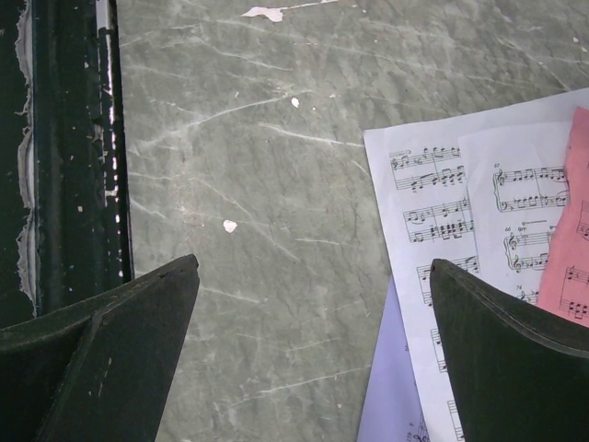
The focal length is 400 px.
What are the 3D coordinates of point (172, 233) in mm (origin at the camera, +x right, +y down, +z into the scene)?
(-88, 9, 298)

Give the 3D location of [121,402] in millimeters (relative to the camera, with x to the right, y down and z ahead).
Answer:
(-42, 44, 101)

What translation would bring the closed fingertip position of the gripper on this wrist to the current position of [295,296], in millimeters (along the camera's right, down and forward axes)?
(-5, 35, 131)

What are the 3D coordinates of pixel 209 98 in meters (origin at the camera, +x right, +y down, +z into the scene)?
(-0.066, -0.096, 0.316)

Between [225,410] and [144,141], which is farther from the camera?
[144,141]

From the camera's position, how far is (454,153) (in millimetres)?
285

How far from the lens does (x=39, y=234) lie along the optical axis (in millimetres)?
304

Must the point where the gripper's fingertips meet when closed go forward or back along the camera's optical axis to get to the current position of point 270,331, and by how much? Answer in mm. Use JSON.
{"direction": "forward", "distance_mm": 128}

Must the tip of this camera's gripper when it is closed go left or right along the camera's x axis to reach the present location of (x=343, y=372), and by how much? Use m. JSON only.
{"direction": "right", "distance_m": 0.027}

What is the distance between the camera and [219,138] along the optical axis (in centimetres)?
30.8

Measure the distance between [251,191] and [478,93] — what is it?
18.8cm

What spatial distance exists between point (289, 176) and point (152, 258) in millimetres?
115

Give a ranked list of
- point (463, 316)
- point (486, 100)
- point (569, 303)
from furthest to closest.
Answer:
1. point (486, 100)
2. point (569, 303)
3. point (463, 316)

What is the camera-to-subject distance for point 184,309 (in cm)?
14.1

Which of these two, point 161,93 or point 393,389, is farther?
point 161,93

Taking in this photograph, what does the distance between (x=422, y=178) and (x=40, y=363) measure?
0.259 m

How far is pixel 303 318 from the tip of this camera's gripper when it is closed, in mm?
137

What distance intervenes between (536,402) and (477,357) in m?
0.029

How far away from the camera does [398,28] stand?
1.022 feet

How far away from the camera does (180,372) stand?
27.8 centimetres

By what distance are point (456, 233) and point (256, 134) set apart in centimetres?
16.4

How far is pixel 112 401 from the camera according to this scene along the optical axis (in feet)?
0.318

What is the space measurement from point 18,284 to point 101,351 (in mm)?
256

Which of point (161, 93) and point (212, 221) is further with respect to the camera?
point (161, 93)

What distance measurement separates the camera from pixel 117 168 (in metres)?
0.312

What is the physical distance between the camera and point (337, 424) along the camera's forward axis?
0.261 metres

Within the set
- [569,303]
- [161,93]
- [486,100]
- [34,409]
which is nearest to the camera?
[34,409]
